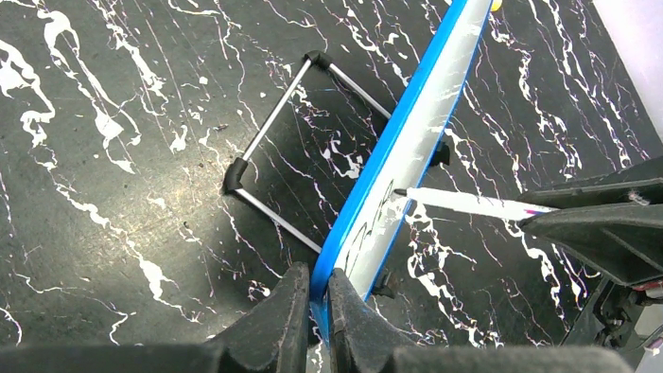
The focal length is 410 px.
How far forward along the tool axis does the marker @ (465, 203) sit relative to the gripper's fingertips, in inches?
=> 2.5
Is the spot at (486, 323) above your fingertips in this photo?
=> no
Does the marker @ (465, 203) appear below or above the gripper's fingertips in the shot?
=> above
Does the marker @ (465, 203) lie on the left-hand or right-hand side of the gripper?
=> right
